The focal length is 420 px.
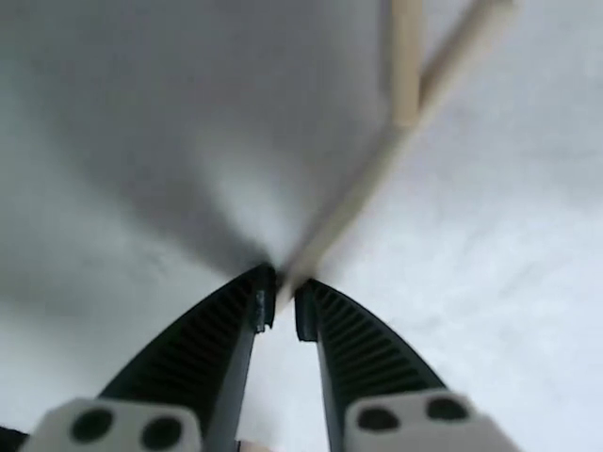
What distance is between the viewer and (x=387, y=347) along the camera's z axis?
9.8cm

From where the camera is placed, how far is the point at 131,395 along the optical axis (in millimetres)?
82

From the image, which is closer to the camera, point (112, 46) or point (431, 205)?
point (112, 46)

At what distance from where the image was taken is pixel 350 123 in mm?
99

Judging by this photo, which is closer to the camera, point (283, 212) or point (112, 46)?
point (112, 46)

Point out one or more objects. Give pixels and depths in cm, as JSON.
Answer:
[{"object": "chopstick", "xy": [377, 180], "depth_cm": 10.7}]

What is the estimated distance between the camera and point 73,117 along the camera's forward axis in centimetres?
9.8

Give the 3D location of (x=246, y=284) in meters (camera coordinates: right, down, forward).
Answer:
(-0.018, 0.016, 0.119)

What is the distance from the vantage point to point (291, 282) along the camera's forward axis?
131mm

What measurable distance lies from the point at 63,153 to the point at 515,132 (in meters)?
0.11

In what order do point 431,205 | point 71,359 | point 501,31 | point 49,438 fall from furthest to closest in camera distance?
point 71,359
point 431,205
point 501,31
point 49,438

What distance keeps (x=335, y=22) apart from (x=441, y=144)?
0.126ft

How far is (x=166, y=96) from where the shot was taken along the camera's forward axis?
0.312 ft

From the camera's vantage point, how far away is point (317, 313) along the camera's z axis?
114 mm

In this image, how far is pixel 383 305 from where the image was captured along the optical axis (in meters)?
0.14

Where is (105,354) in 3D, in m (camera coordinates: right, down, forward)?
(-0.071, 0.045, 0.148)

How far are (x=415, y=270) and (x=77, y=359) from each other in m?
0.12
